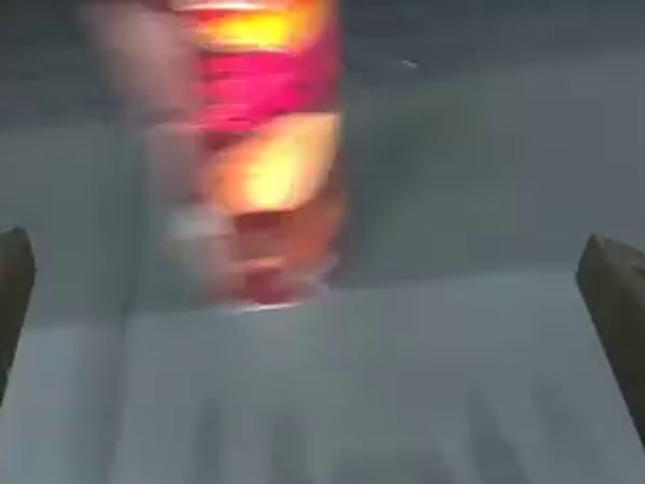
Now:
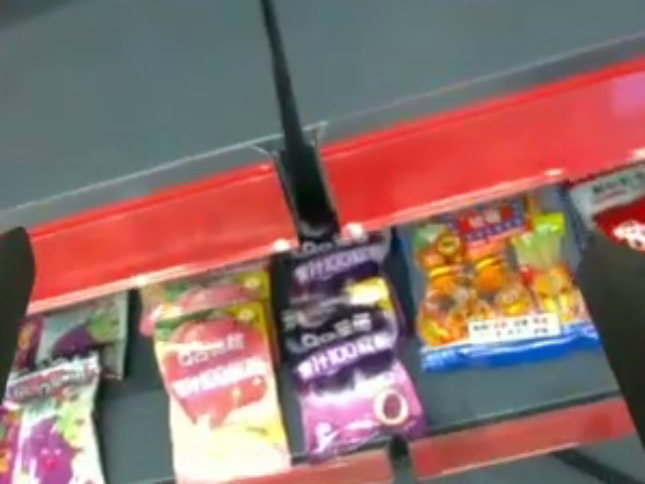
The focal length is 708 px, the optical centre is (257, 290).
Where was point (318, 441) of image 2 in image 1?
out of view
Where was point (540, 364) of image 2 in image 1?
out of view
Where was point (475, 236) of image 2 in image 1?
out of view
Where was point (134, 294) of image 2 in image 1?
out of view
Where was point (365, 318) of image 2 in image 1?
out of view
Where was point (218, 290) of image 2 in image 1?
out of view
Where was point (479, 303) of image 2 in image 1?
out of view
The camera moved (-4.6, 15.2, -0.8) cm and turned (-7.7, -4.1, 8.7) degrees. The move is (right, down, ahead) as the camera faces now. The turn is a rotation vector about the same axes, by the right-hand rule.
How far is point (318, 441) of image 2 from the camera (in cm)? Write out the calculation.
Match in image 1: out of view, so can't triangulate
Depth by eye ≈ 62.8 cm
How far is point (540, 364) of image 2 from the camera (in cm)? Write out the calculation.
Match in image 1: out of view, so can't triangulate
Depth by eye ≈ 61.3 cm
